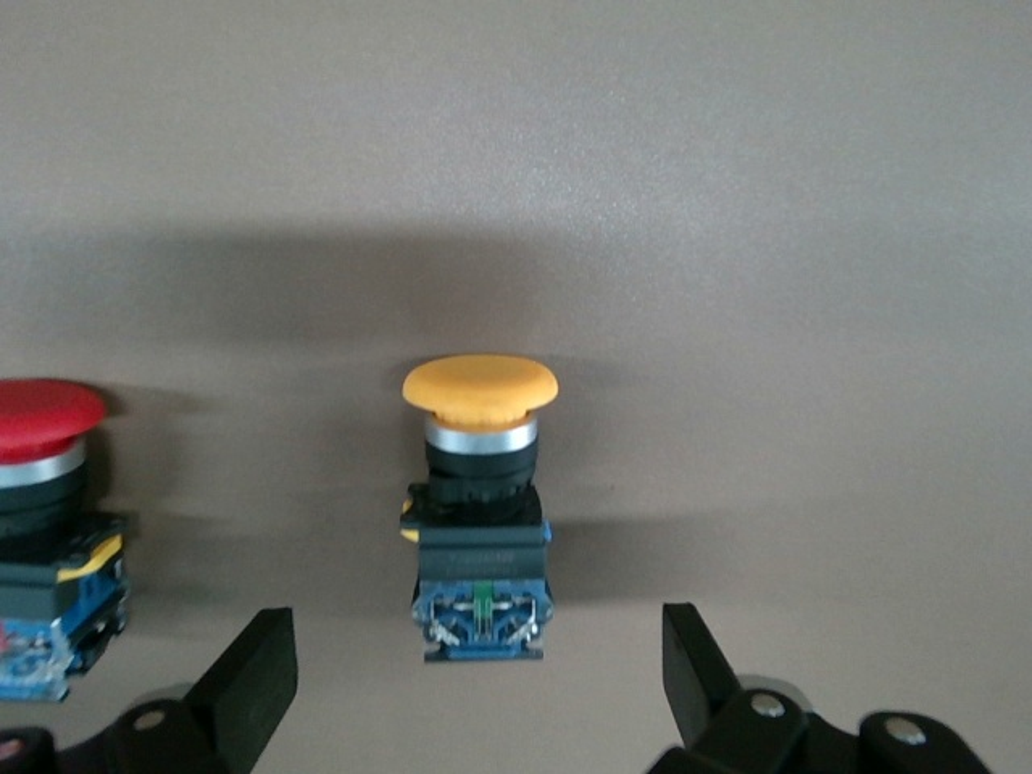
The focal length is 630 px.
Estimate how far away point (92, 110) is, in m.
0.155
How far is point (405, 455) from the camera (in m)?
0.183
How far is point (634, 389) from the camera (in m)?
0.182
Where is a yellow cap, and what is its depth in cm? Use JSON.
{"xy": [471, 391], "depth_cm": 15.4}
